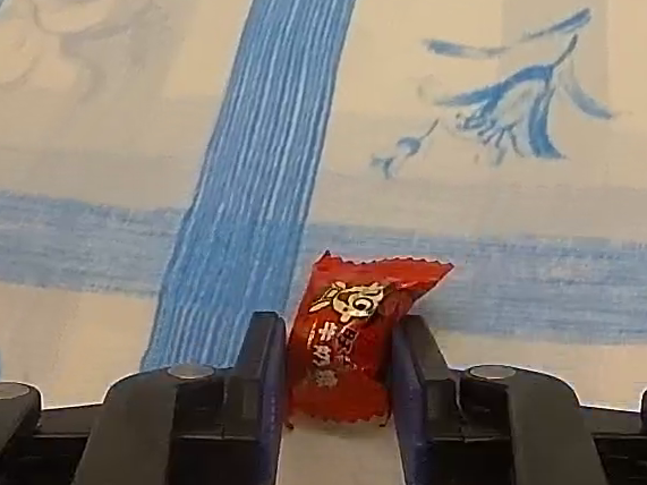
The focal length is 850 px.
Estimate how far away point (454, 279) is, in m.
0.182
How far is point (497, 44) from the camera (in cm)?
22.1
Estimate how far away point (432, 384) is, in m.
0.103
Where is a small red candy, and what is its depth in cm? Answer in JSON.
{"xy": [351, 347], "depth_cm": 13.7}
